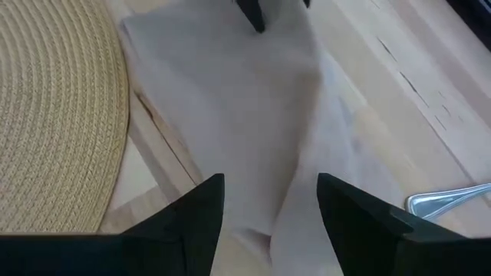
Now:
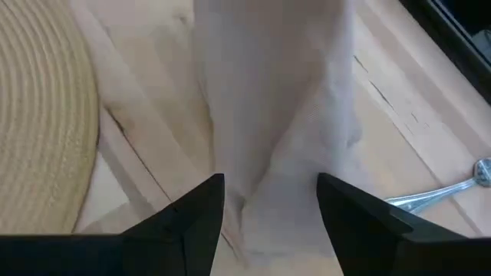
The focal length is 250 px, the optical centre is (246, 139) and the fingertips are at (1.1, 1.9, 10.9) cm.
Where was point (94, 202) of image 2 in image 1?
[125, 185]
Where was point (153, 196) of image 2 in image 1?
[179, 181]
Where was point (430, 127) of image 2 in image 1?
[464, 121]
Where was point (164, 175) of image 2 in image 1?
[190, 160]
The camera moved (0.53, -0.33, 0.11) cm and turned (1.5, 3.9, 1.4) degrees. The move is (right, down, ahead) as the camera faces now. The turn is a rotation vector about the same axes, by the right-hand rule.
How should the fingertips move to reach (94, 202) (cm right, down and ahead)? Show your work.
In image 1: (125, 185)
Lens distortion: small
Corrected for the turn = (125, 185) rotated by (-1.5, -3.9, -1.4) degrees = (104, 197)
Parallax in x = 104 - 94 = 10 px
Pixels from centre = 104 - 246 = -142 px
Depth = (focal length × move right - pixels from centre × move ahead) / parallax = (250 × 0.53 - (-142) × 0.11) / 10 = (132.5 - (-15.62)) / 10 = 148.12 / 10 = 14.8 cm
Right of the camera = (x - centre x) × depth / focal length = (94 - 246) × 14.8 / 250 = -9.0 cm
Down from the camera = (y - centre y) × depth / focal length = (202 - 139) × 14.8 / 250 = 3.7 cm
Offset = (right, down, depth) - fingertips = (-9.0, 3.7, 14.8) - (1.1, 1.9, 10.9) = (-10.1, 1.8, 3.9) cm
Between the fingers? no
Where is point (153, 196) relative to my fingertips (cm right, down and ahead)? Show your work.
In image 1: (179, 181)
Lens distortion: small
Corrected for the turn = (179, 181) rotated by (-1.5, -3.9, -1.4) degrees = (161, 191)
Parallax in x = 161 - 153 = 8 px, too small to triangulate
Depth by eye ≈ 15.5 cm
Right of the camera = (x - centre x) × depth / focal length = (153 - 246) × 15.5 / 250 = -5.8 cm
Down from the camera = (y - centre y) × depth / focal length = (196 - 139) × 15.5 / 250 = 3.5 cm
Offset = (right, down, depth) - fingertips = (-5.8, 3.5, 15.5) - (1.1, 1.9, 10.9) = (-6.9, 1.6, 4.6) cm
Between the fingers? no
